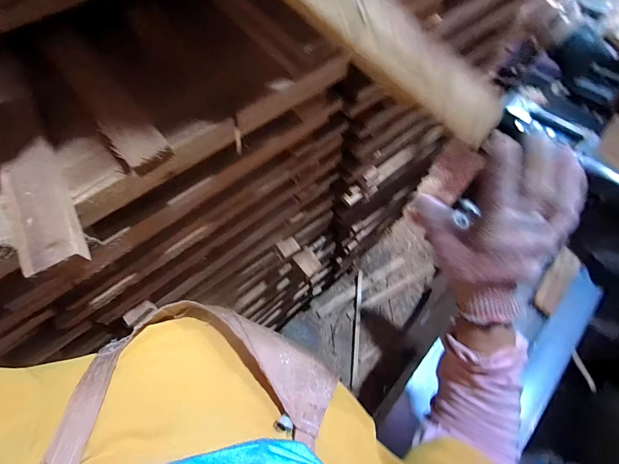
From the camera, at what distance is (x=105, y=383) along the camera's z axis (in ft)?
0.693

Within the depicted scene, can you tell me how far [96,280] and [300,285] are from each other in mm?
739

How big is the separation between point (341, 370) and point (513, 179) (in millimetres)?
1212

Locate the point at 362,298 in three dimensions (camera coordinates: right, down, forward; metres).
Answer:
(0.243, 0.302, 1.409)

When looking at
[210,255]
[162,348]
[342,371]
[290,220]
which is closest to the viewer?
[162,348]

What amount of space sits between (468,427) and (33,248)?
1.501 feet

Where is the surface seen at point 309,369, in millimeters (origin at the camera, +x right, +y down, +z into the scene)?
(0, 146, 326)

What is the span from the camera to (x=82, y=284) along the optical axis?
382 mm

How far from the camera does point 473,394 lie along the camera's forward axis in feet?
1.109

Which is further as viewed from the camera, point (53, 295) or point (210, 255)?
point (210, 255)

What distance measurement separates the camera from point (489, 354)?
32.1 centimetres

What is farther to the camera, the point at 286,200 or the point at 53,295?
the point at 286,200

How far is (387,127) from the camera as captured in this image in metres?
0.633

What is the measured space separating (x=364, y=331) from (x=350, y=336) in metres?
0.068

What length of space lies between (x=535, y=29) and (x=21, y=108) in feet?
3.936

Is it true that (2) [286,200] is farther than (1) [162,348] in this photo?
Yes

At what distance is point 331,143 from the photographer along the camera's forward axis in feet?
1.741

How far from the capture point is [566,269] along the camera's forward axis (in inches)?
25.66

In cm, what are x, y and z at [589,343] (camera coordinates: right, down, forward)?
(86.0, 34.3, 94.8)

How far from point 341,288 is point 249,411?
120.6 cm

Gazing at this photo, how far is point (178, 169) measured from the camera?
0.343m

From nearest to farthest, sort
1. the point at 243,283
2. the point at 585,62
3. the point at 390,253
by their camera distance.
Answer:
the point at 243,283
the point at 585,62
the point at 390,253

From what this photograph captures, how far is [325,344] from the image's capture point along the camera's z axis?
135.5 centimetres
